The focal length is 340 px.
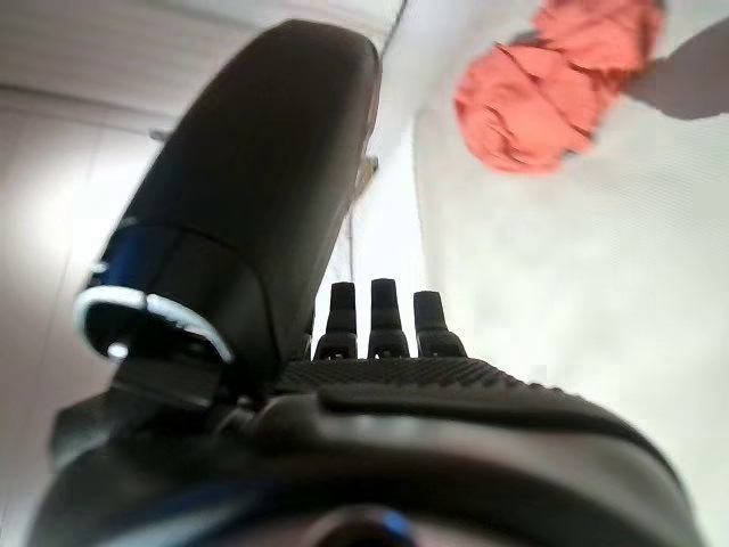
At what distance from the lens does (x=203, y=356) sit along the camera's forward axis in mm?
56

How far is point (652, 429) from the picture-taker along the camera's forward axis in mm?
252
